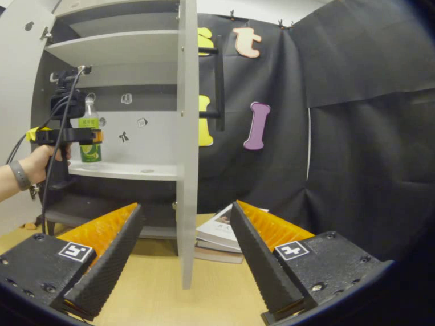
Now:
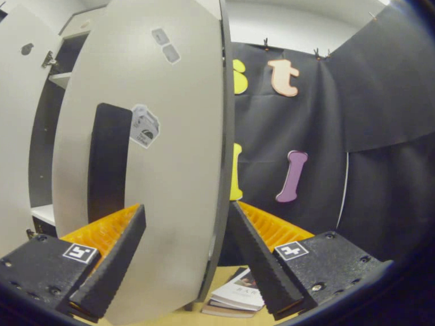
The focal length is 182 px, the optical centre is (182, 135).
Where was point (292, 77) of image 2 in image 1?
[254, 42]
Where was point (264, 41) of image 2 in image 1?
[231, 13]
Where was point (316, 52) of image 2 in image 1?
[280, 22]
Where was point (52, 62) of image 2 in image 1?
[48, 35]
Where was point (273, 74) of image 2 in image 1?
[237, 40]
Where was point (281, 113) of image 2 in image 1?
[245, 71]
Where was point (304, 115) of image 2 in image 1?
[266, 74]
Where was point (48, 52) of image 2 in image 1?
[45, 28]
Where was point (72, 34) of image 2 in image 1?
[63, 12]
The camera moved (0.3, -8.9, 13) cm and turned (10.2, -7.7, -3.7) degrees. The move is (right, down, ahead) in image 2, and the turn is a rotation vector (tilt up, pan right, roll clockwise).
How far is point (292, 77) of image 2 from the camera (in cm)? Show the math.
Same point in image 1: (254, 42)
Lens distortion: too large to triangulate
Estimated depth: about 87.8 cm
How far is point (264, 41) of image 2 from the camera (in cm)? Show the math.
Same point in image 1: (231, 13)
Lens distortion: too large to triangulate
Estimated depth: about 101.1 cm
